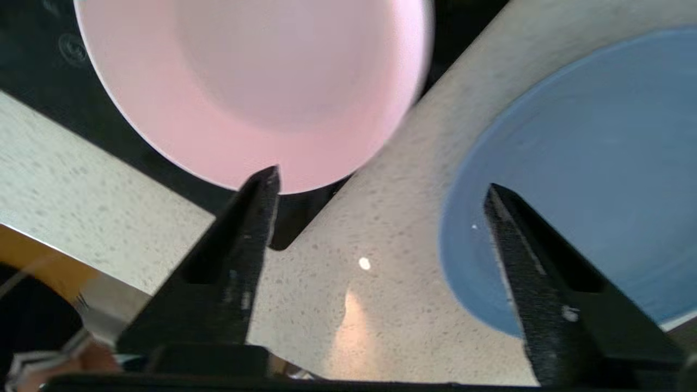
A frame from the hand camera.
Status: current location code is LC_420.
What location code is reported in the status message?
The reported location code is LC_420.
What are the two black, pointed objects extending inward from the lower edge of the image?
The fingers of a gripper.
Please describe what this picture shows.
The picture shows a pale speckled countertop viewed from above, with a round pink dish resting on a black surface, a blue dish to the right, and two black gripper fingers in the foreground.
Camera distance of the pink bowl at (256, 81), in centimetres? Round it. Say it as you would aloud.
eighteen centimetres
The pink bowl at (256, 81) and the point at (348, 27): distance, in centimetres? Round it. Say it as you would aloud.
five centimetres
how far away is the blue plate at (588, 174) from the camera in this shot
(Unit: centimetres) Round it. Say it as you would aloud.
twenty-one centimetres
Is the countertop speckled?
Yes, it is.
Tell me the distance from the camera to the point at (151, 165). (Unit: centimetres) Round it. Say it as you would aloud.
twenty centimetres
